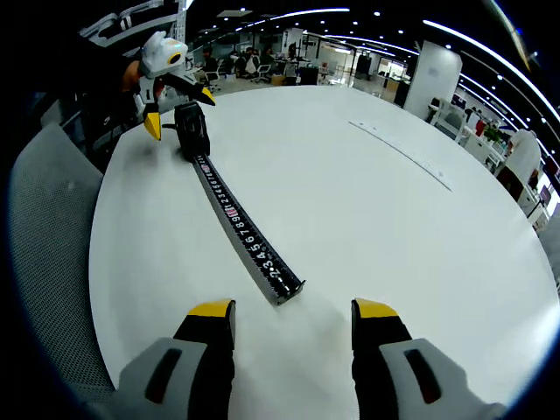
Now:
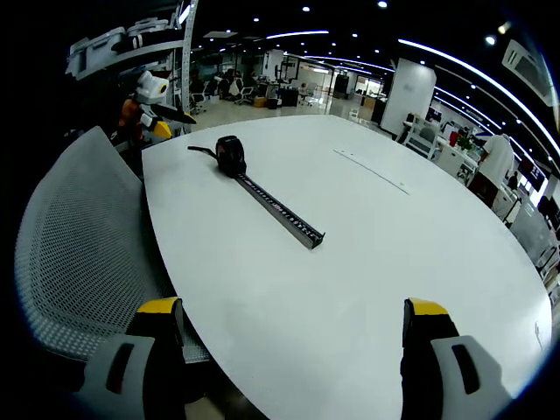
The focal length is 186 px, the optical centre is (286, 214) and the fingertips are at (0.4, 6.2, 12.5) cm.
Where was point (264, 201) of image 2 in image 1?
[217, 198]
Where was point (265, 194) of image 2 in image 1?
[222, 188]
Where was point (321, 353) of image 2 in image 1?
out of view
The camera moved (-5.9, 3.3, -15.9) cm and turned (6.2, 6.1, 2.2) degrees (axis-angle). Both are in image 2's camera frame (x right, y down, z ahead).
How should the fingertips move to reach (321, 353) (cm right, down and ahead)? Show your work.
Match in image 1: out of view, so can't triangulate
Depth ≈ 17.3 cm
Right of the camera ≈ 4.2 cm
Down from the camera ≈ 16.6 cm
From the fingertips = (right, down, depth) - fingertips = (4.2, 16.6, 17.3) - (0.4, 6.2, 12.5) = (3.8, 10.4, 4.8) cm
Between the fingers? no
